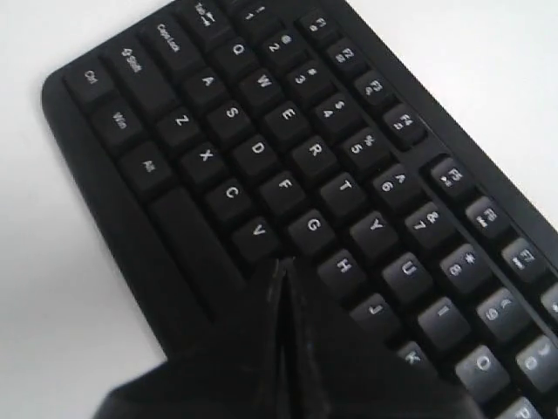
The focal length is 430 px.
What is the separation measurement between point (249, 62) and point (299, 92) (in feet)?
0.09

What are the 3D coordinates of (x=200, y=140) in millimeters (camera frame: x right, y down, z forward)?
(-32, -21, 176)

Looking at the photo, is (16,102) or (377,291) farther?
(16,102)

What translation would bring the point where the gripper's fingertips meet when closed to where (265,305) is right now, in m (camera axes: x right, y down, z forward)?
(-0.004, -0.010, -0.032)

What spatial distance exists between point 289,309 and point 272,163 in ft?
0.27

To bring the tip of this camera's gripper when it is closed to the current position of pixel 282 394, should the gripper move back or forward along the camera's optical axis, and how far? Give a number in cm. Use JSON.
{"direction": "forward", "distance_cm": 2.3}

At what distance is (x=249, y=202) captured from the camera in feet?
0.55

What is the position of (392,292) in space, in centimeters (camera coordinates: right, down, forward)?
(4.1, 3.6, 15.4)

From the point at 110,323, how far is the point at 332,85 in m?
0.13

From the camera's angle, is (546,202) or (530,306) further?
(546,202)

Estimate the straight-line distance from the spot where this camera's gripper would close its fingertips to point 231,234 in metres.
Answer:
0.05

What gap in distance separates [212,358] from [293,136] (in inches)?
4.66

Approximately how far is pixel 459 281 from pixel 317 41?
112 millimetres

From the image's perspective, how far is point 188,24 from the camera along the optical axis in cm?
19.1

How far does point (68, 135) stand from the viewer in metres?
0.18

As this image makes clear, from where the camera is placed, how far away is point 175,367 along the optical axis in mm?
64

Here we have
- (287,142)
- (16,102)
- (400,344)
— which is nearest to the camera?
(400,344)

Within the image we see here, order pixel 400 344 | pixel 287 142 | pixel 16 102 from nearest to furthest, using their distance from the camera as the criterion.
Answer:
pixel 400 344 → pixel 287 142 → pixel 16 102

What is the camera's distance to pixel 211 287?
15.9 cm

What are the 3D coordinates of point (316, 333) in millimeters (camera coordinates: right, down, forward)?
(7, 25, 77)

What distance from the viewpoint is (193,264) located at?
0.16 meters

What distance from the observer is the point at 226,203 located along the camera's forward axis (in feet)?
0.55

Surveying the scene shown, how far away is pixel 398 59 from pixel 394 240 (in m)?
0.08

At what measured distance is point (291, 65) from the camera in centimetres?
18.5

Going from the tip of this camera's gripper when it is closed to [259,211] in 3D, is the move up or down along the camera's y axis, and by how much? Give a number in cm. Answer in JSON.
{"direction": "up", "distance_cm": 2.6}

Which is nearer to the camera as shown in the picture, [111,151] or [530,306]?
[530,306]

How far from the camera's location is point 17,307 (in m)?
0.17
